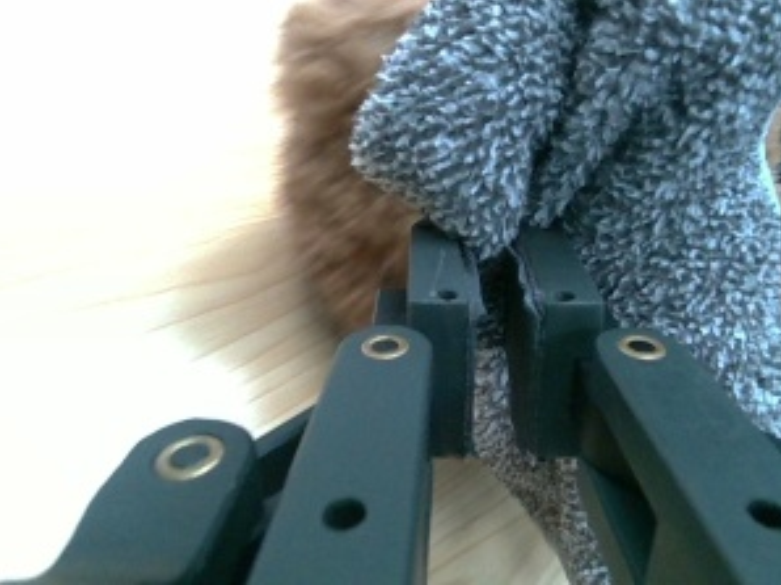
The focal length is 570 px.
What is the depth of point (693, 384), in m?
0.07
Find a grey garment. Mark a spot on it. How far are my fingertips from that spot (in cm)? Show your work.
Where the fingertips would meet: at (494, 308), depth ≈ 11.4 cm
Grey garment: at (590, 74), depth ≈ 9.5 cm
Ahead = object depth − fingertip depth = 9.5 − 11.4 = -1.9 cm
Right of the fingertips ≈ 1.5 cm
Down from the fingertips ≈ -4.0 cm
Distance = √(ahead² + right² + down²) = √((-1.9)² + 1.5² + (-4.0)²) = 4.7 cm
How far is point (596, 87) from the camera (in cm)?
9.5
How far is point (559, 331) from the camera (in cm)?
8.4
